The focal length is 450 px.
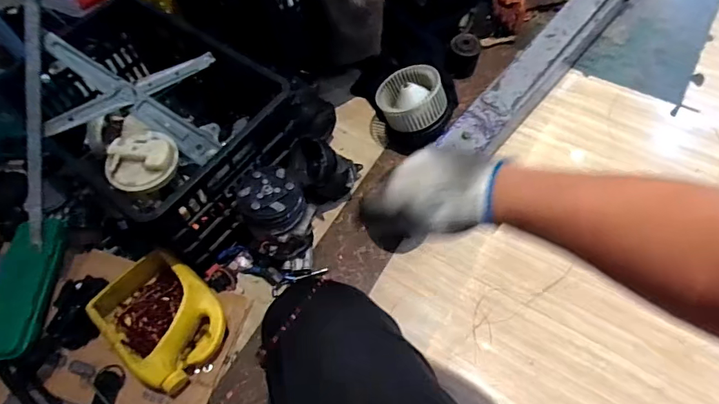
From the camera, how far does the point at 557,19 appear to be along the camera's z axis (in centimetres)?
104.1

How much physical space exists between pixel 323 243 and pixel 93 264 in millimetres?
471

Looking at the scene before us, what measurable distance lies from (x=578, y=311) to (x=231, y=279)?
682mm

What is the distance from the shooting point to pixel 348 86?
1255 millimetres

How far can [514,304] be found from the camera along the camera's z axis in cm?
86.8

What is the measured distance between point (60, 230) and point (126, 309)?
251 millimetres

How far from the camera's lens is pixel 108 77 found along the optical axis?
81.7 centimetres

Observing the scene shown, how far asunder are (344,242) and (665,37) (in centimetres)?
101.4

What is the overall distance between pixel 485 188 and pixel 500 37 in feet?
3.252

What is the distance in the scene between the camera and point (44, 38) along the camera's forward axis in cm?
76.3

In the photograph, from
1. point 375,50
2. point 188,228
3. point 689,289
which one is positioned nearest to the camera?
point 689,289

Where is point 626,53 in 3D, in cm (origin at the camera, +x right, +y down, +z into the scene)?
(69.7, -38.7, 118.1)

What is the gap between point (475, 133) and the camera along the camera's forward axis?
3.092ft

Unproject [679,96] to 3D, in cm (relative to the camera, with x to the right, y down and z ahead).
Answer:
(76.9, -25.3, 108.6)

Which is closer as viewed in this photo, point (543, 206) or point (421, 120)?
point (543, 206)

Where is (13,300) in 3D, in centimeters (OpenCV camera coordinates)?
(-61.6, 17.5, 80.5)

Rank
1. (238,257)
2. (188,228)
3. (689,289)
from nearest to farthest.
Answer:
(689,289)
(188,228)
(238,257)

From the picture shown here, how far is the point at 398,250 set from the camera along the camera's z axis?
3.115ft

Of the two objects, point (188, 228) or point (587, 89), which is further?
point (587, 89)

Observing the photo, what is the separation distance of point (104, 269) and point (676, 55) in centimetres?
144.6

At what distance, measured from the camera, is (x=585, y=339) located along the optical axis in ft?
2.725

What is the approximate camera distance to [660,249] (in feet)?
0.950
